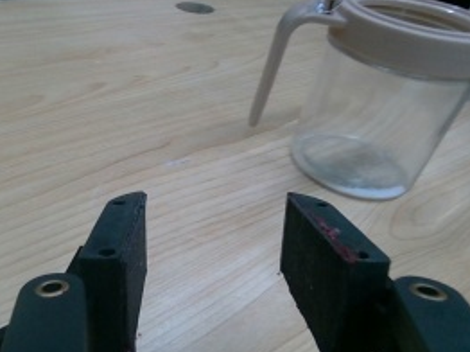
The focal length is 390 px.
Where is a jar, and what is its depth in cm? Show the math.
Position in the image: (379, 103)
Opposite edges: (280, 20), (448, 130)
Apparent span = sqrt((448 - 280)^2 + (130 - 20)^2) = 201 px
Physical span ≈ 10.6 cm
Distance = focal length * physical span / apparent span = 390 * 10.6 / 201 = 20.6 cm
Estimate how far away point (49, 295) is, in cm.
6.8
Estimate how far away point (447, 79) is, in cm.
17.9
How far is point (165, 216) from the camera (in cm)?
20.1
